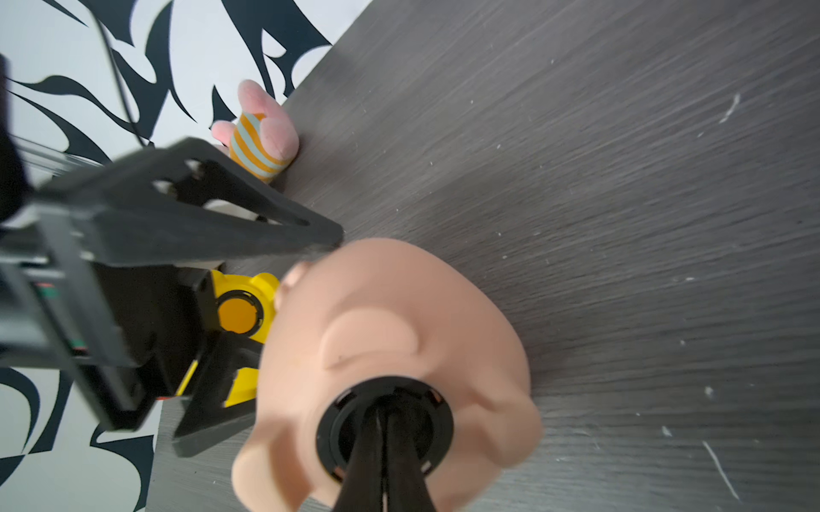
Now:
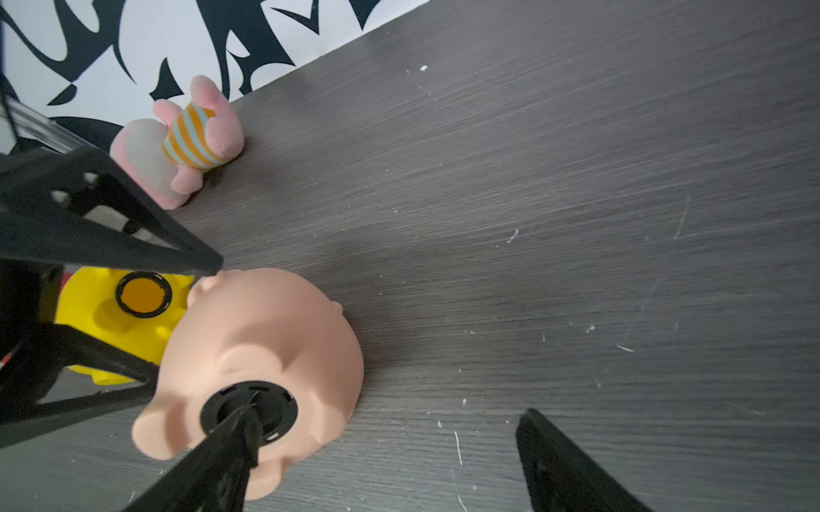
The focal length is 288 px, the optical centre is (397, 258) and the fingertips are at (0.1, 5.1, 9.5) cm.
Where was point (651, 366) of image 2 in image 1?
out of view
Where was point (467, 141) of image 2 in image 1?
[587, 12]
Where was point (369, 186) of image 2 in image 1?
[452, 129]
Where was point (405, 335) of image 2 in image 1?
[560, 304]
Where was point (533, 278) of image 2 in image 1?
[803, 161]
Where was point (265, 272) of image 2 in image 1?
[357, 244]
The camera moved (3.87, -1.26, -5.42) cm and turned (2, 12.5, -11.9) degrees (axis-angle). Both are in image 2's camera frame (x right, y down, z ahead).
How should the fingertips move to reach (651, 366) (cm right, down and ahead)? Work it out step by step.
Same point in image 1: out of view, so can't triangulate
Depth ≈ 15.5 cm
Right of the camera ≈ 13.8 cm
Down from the camera ≈ 5.5 cm
Offset = (right, down, depth) − fingertips = (13.8, 5.5, 15.5) − (0.1, 5.1, 9.5) = (13.7, 0.4, 6.0) cm
Between the fingers? no
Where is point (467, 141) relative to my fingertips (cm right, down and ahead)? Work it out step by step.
Same point in image 1: (587, 12)
Lens distortion: small
With the camera's turn undone = (587, 12) rotated by (-2, -12.5, 11.9) degrees = (541, 88)
Parallax in x = 541 − 467 = 74 px
Pixels from centre = 541 − 397 = 144 px
Depth = (focal length × move right − pixels from centre × move ahead) ÷ parallax = (288 × 3.87 − 144 × (-5.42)) ÷ 74 = (1114.56 − (-780.48)) ÷ 74 = 1895.04 ÷ 74 = 25.6 cm
Right of the camera ≈ 6.3 cm
Down from the camera ≈ -9.7 cm
Offset = (right, down, depth) − fingertips = (6.3, -9.7, 25.6) − (0.1, 5.1, 9.5) = (6.2, -14.8, 16.1) cm
Between the fingers? no
